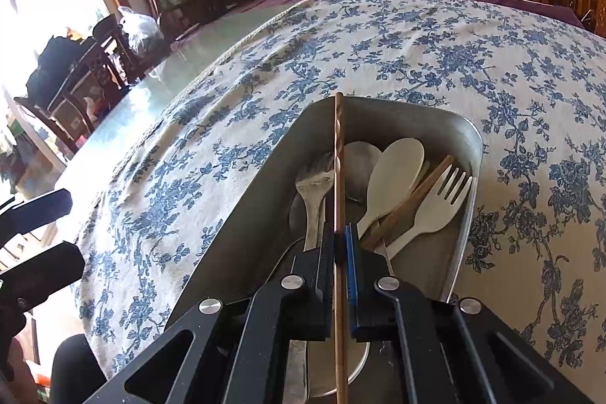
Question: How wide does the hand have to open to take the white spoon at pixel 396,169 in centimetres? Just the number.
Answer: 2.9

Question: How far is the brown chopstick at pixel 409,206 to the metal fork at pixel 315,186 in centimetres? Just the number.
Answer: 6.1

